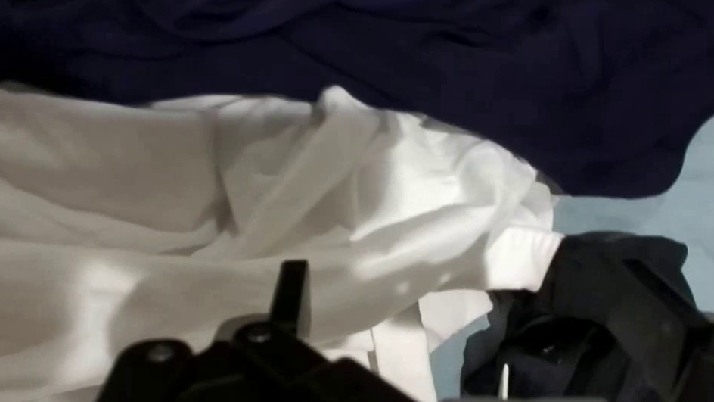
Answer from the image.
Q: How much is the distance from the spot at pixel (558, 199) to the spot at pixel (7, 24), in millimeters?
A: approximately 326 millimeters
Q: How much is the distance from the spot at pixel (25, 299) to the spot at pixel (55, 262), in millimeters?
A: approximately 20 millimeters
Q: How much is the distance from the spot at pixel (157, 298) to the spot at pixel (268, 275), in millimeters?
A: approximately 41 millimeters
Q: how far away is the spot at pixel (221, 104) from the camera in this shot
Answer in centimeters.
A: approximately 22.2 centimeters
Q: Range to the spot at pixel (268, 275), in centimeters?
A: approximately 21.1 centimeters
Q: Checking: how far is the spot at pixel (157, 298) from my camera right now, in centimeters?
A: approximately 20.3 centimeters
